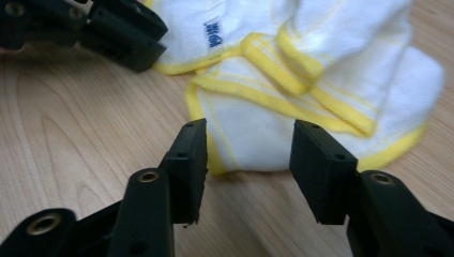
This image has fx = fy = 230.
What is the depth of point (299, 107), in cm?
12.6
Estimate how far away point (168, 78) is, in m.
0.147
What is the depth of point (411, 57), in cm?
12.7
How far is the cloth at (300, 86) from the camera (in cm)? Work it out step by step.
Physical size: about 13.7 cm
Opposite edges: (187, 86), (441, 86)
Apparent size = 441 - 187 = 254 px
Distance = focal length * physical size / apparent size = 230 * 13.7 / 254 = 12.4 cm
